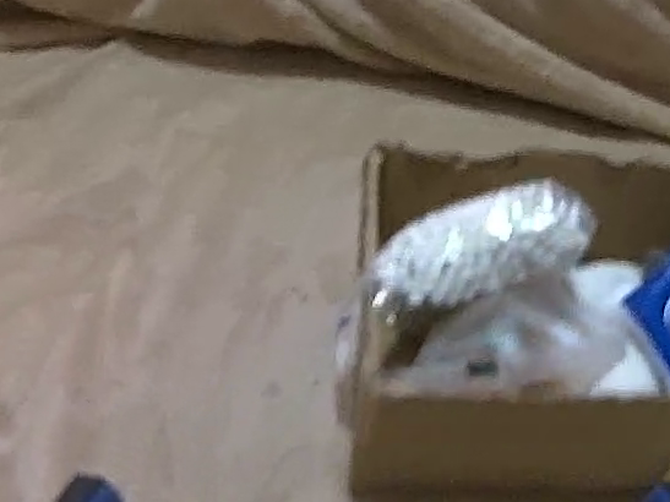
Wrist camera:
Were the shallow cardboard box at pixel (651, 440) exchanged with an item placed at the very middle of the picture, in which direction, right or left, would the item be carried?
Answer: Right.
If arms enter from the left and right edges of the photo and the nearer arm always does the grasp, should the left arm take the white beaded bag at pixel (481, 244)?
Answer: No.
